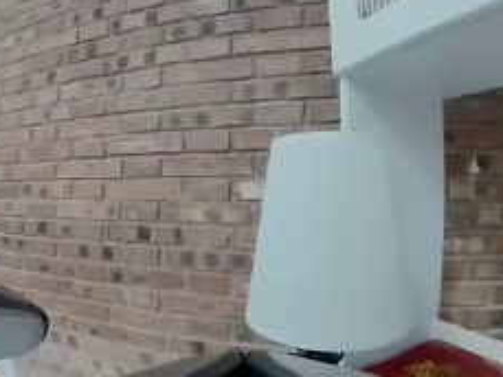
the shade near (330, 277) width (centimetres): 12.4
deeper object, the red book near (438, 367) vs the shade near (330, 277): red book
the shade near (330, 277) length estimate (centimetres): 17.8
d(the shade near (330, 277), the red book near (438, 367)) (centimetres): 36.9
